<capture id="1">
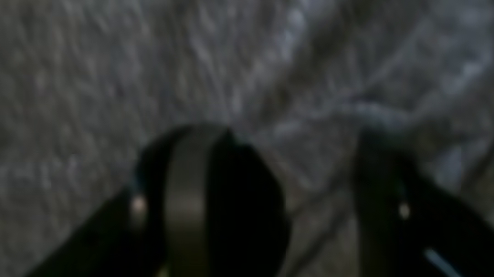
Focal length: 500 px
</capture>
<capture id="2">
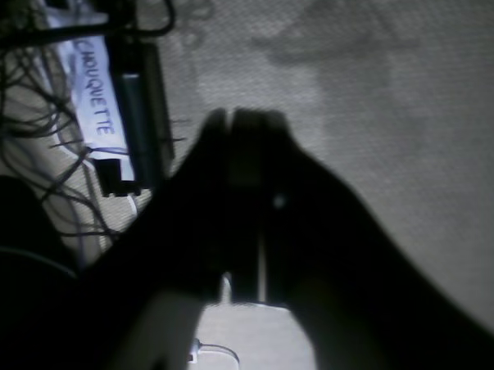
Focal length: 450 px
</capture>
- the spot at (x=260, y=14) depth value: 58 cm
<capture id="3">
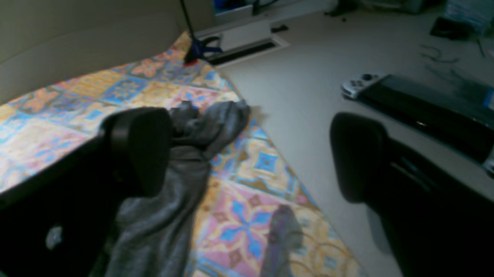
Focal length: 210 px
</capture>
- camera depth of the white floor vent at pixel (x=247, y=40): 54 cm
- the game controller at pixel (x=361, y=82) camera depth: 35 cm
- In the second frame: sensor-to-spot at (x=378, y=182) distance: 73 cm
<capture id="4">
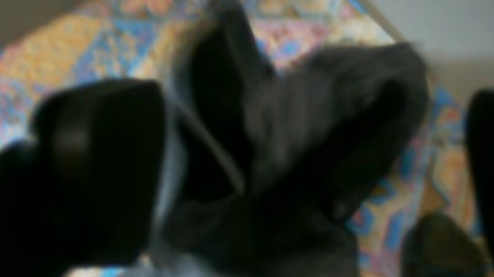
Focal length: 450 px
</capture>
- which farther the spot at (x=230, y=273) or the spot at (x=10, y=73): the spot at (x=10, y=73)
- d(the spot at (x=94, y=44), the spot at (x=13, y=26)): 10 cm
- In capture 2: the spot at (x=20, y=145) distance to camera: 69 cm
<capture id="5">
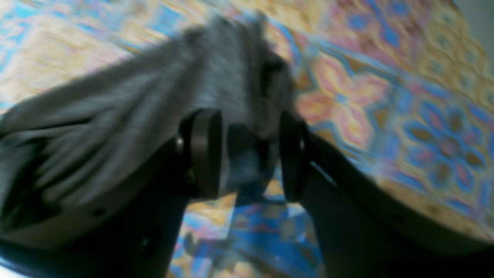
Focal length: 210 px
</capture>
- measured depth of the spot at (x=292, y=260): 15 cm
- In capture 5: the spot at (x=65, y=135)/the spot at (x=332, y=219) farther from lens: the spot at (x=65, y=135)
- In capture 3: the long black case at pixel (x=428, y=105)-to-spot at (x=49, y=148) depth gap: 6 cm
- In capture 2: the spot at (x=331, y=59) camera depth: 61 cm
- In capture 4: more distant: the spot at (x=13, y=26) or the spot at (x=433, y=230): the spot at (x=13, y=26)
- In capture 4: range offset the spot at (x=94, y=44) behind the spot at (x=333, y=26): 13 cm
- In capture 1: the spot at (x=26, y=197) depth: 12 cm
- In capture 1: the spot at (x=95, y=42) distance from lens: 13 cm
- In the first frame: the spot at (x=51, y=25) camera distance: 13 cm
